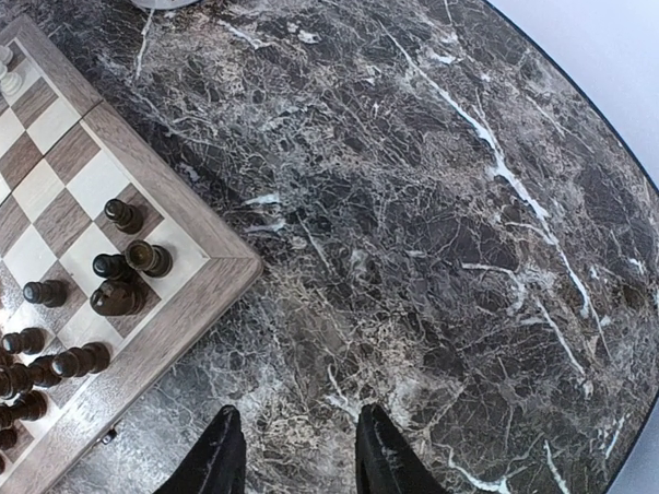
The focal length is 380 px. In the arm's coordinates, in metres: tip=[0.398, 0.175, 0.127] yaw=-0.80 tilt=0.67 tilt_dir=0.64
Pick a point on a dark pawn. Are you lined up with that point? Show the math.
Dark pawn: pixel (124, 214)
Where the gripper would land if lowered straight down: (280, 367)
Error right in the image ≈ -0.078 m
Error up in the image ≈ 0.076 m
Image right, in the arm's axes = (cos(yaw), sin(yaw)) = (cos(-0.80), sin(-0.80)) = (0.697, -0.717)
Image up, in the arm's axes = (-sin(yaw), cos(yaw)) = (0.717, 0.697)
Move = error right * image right + error up * image up = -0.078 * (0.697, -0.717) + 0.076 * (0.717, 0.697) = (0.000, 0.109) m
Target = tip + move = (0.398, 0.175) + (0.000, 0.109) = (0.398, 0.284) m
Distance to move = sqrt(0.000^2 + 0.109^2) = 0.109 m
Lined up (within 0.02 m)? 0.109 >= 0.02, so no
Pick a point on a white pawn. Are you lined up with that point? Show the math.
White pawn: pixel (11, 81)
Where the gripper would land if lowered straight down: (280, 367)
Error right in the image ≈ -0.189 m
Error up in the image ≈ 0.173 m
Image right, in the arm's axes = (cos(yaw), sin(yaw)) = (cos(-0.80), sin(-0.80)) = (0.697, -0.717)
Image up, in the arm's axes = (-sin(yaw), cos(yaw)) = (0.717, 0.697)
Move = error right * image right + error up * image up = -0.189 * (0.697, -0.717) + 0.173 * (0.717, 0.697) = (-0.008, 0.256) m
Target = tip + move = (0.398, 0.175) + (-0.008, 0.256) = (0.390, 0.431) m
Distance to move = sqrt((-0.008)^2 + 0.256^2) = 0.256 m
Lined up (within 0.02 m)? 0.256 >= 0.02, so no
